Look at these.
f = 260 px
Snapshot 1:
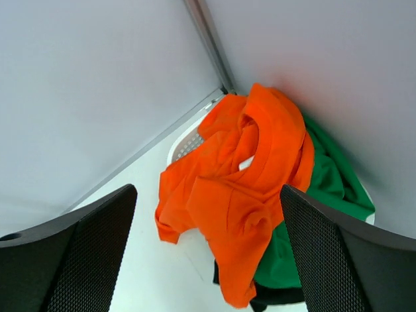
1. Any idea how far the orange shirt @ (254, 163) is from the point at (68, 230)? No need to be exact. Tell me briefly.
About 285 mm apart.
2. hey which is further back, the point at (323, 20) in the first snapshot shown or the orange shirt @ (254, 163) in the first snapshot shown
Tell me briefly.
the orange shirt @ (254, 163) in the first snapshot shown
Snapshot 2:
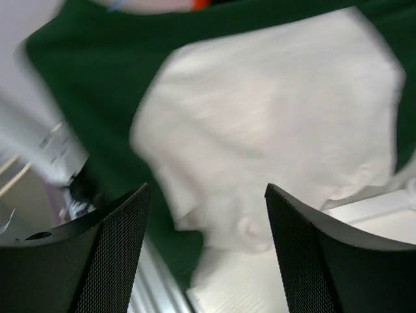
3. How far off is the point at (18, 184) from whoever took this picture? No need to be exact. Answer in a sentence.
The point at (18, 184) sits about 591 mm away.
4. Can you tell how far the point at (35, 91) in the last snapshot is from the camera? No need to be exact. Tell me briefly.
602 mm.
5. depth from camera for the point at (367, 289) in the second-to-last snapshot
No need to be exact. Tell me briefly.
67 mm, roughly.
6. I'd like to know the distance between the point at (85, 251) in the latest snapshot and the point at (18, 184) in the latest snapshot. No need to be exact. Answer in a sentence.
That's roughly 663 mm.
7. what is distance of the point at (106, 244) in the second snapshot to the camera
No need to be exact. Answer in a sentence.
Its depth is about 90 mm.
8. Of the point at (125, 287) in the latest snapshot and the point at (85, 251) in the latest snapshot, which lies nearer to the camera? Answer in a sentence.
I'd say the point at (85, 251) in the latest snapshot.
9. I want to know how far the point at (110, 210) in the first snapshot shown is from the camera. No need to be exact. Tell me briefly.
113 mm or so.
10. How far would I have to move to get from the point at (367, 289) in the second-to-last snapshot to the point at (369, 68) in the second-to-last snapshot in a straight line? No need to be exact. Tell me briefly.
225 mm or so.
